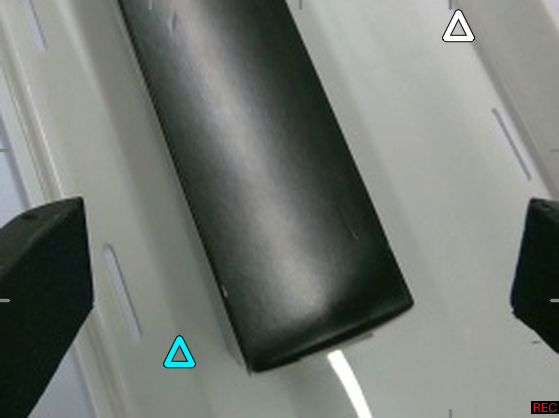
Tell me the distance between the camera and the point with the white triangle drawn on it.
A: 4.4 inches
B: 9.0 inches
B: 9.0 inches
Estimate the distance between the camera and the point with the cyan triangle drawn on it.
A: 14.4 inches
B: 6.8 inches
B: 6.8 inches
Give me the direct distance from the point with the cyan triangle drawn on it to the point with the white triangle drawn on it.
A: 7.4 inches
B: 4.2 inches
A: 7.4 inches
